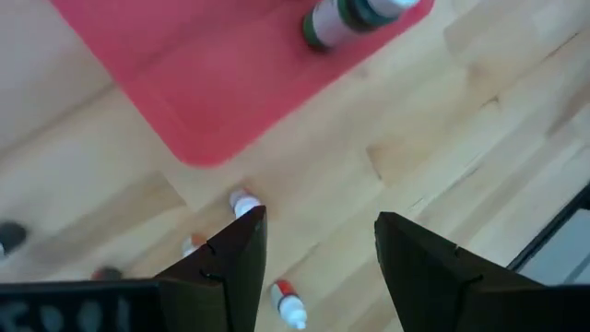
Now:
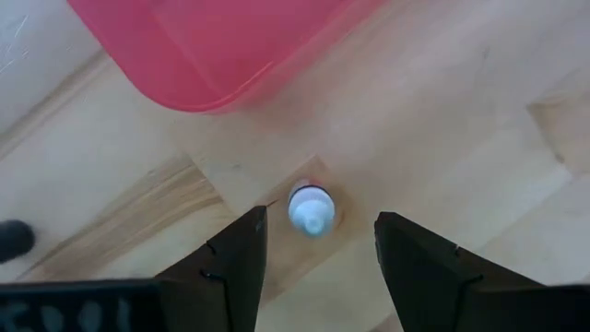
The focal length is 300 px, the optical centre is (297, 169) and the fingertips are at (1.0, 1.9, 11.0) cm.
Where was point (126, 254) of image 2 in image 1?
[107, 244]
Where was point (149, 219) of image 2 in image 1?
[128, 217]
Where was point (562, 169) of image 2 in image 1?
[381, 183]
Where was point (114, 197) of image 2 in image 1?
[100, 202]
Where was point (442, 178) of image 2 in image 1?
[317, 187]
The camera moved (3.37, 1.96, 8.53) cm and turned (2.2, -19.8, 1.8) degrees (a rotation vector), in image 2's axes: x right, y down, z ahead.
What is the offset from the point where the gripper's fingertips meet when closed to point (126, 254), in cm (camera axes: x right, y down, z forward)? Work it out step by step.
Same point in image 1: (107, 244)
Lens distortion: small
With the camera's turn undone = (107, 244) rotated by (-2.2, 19.8, -1.8) degrees = (231, 249)
Shift in x = 231 - 126 = 105 px
Pixels from centre = 231 - 297 = -66 px
Depth = (focal length * move right - pixels from centre * move ahead) / shift = (300 * 3.37 - (-66) * 8.53) / 105 = (1011 - (-562.98)) / 105 = 1573.98 / 105 = 15.0 cm
Right of the camera = (x - centre x) * depth / focal length = (126 - 297) * 15.0 / 300 = -8.6 cm
Down from the camera = (y - centre y) * depth / focal length = (254 - 169) * 15.0 / 300 = 4.2 cm
Offset = (right, down, depth) - fingertips = (-8.6, 4.2, 15.0) - (1.0, 1.9, 11.0) = (-9.6, 2.3, 4.0) cm
Is that point where the fingertips would close? no
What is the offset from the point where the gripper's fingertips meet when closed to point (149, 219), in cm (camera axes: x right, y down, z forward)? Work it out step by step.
Same point in image 1: (128, 217)
Lens distortion: small
With the camera's turn undone = (128, 217) rotated by (-2.2, 19.8, -1.8) degrees = (247, 226)
Shift in x = 247 - 149 = 98 px
Pixels from centre = 247 - 297 = -50 px
Depth = (focal length * move right - pixels from centre * move ahead) / shift = (300 * 3.37 - (-50) * 8.53) / 98 = (1011 - (-426.5)) / 98 = 1437.5 / 98 = 14.7 cm
Right of the camera = (x - centre x) * depth / focal length = (149 - 297) * 14.7 / 300 = -7.3 cm
Down from the camera = (y - centre y) * depth / focal length = (219 - 169) * 14.7 / 300 = 2.5 cm
Offset = (right, down, depth) - fingertips = (-7.3, 2.5, 14.7) - (1.0, 1.9, 11.0) = (-8.3, 0.6, 3.7) cm
Is that point where the fingertips would close? no
